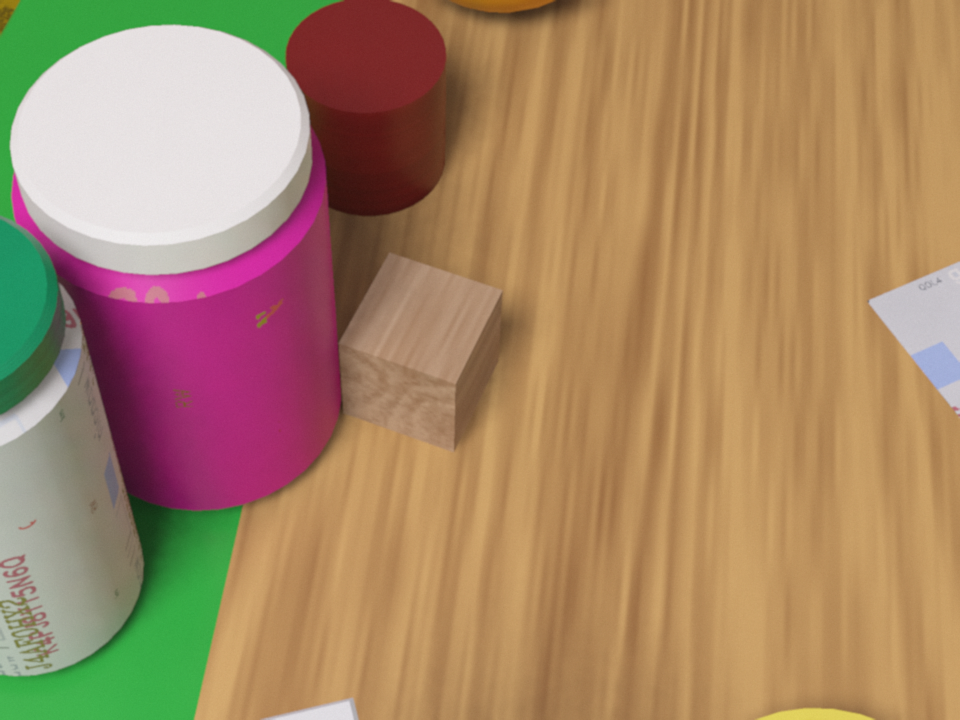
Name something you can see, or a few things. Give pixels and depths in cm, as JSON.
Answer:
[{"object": "cylinder", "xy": [373, 101], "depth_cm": 53.7}]

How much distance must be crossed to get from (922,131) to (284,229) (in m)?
0.266

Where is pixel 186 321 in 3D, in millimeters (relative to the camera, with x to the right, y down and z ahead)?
(-71, -9, 429)

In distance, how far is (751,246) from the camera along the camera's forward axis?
0.571 meters

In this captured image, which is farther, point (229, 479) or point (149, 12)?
point (149, 12)

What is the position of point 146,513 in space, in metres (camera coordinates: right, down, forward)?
(-0.096, 0.044, 0.508)

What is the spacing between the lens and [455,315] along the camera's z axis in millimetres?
507

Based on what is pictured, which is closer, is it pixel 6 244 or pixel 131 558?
pixel 6 244

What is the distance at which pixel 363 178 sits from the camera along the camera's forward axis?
1.833 feet

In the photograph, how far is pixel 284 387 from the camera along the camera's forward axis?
0.471 m

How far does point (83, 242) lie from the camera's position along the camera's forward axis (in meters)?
0.414

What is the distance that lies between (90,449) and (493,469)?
0.139 metres

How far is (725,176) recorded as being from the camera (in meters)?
0.588

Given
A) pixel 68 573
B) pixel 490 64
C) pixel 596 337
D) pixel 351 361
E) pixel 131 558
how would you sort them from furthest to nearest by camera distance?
pixel 490 64 > pixel 596 337 > pixel 351 361 > pixel 131 558 > pixel 68 573

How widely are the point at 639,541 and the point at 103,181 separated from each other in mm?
187

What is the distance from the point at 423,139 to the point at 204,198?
151 millimetres

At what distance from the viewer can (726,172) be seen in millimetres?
589

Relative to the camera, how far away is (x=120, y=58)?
44.1 cm
